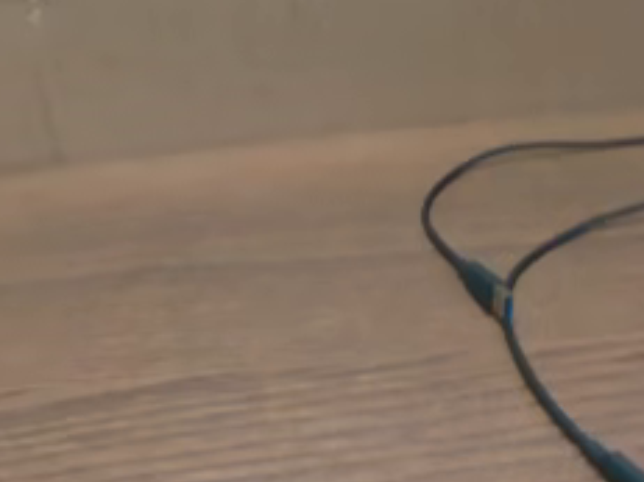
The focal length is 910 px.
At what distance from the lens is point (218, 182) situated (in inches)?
23.09

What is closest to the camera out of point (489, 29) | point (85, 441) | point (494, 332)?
point (85, 441)

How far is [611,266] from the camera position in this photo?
461 mm

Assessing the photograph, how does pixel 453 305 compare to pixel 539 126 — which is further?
pixel 539 126

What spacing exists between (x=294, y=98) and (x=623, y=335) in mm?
293

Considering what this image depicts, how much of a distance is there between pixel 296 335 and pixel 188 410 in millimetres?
68

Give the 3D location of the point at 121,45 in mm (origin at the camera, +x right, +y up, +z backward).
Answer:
(-137, 133, -600)

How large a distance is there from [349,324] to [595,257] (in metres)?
0.131

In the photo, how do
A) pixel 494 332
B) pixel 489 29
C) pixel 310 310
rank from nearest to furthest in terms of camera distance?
pixel 494 332
pixel 310 310
pixel 489 29

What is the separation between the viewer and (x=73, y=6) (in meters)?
0.585

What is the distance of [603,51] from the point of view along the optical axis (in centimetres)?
61.4

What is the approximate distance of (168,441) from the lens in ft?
1.244

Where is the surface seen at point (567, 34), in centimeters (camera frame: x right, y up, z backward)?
(16.1, 13.7, -60.7)

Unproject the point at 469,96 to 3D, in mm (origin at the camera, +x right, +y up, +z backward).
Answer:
(100, 100, -625)

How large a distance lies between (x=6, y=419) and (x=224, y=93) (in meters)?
0.294

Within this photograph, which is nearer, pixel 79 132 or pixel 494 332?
pixel 494 332

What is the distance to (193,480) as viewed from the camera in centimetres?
35.9

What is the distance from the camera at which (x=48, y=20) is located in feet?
1.933

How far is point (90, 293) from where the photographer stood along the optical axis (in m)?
0.485

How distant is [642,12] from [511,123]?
0.110m

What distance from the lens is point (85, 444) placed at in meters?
0.382

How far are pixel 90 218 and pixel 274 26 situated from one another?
0.579 ft

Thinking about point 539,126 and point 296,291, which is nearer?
point 296,291
